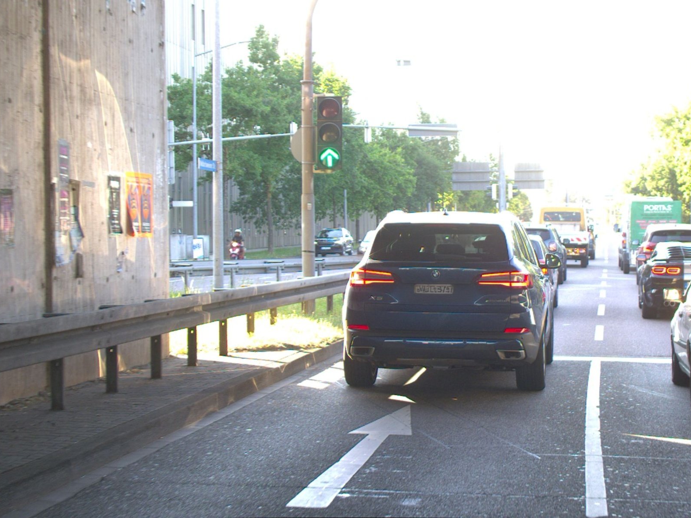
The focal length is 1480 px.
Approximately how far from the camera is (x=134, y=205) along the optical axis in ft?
48.4

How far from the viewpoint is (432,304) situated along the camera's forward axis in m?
13.5

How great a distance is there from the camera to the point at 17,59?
1174cm

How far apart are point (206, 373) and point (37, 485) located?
644 cm

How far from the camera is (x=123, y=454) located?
9.92 metres

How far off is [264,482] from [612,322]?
665 inches

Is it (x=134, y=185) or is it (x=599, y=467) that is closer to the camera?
(x=599, y=467)

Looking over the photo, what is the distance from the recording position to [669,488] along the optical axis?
9.22m

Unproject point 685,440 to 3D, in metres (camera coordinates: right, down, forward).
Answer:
(2.59, 1.38, 11.31)

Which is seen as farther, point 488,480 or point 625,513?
point 488,480

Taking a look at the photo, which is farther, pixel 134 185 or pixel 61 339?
pixel 134 185

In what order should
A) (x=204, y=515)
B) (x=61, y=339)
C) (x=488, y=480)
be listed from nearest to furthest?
(x=204, y=515)
(x=488, y=480)
(x=61, y=339)

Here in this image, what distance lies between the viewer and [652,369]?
17.1 meters

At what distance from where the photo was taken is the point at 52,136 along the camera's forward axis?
12644 millimetres

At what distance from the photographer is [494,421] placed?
518 inches

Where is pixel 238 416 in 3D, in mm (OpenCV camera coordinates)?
(-903, 1318, 12441)

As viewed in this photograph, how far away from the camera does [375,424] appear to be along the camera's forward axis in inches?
474

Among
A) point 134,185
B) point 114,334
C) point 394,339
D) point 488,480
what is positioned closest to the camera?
point 488,480

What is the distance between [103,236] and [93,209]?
476 mm

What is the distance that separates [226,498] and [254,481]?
1.74 ft

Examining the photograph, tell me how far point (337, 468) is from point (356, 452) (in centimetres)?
60

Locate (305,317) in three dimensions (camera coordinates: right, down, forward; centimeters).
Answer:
(-60, 86, 2205)

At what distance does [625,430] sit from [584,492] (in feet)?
10.1
